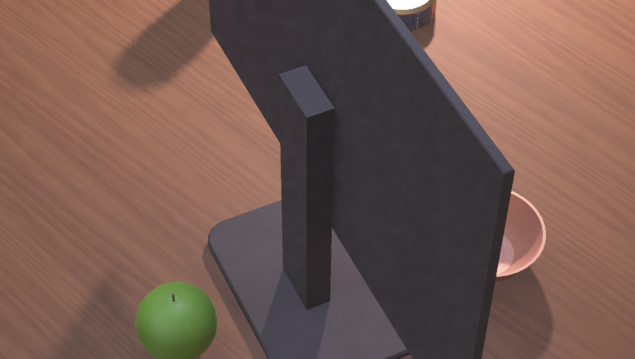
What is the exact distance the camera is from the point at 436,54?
1.544 m

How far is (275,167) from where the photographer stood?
143.2 centimetres

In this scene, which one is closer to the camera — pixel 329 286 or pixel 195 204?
pixel 329 286

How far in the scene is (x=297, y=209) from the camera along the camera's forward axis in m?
1.212

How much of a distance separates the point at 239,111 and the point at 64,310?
309 mm

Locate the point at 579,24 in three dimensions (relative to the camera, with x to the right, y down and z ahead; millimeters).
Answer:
(306, -181, 1579)

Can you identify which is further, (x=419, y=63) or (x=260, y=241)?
(x=260, y=241)

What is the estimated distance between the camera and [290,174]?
1.195 meters

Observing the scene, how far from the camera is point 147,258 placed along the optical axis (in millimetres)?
1353

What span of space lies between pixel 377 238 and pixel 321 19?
0.615ft

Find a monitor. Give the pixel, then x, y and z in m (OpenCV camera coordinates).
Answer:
[362, 182], at (0.037, 0.002, 1.103)

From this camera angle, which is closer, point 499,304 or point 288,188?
point 288,188

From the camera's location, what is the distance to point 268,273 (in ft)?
4.360

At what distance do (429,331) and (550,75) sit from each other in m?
0.539

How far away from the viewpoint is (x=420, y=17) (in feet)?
5.097

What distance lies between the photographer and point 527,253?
4.397 ft

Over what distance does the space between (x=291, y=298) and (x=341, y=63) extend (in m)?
0.330

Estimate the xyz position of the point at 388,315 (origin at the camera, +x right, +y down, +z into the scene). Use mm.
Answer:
(60, 116, 1158)
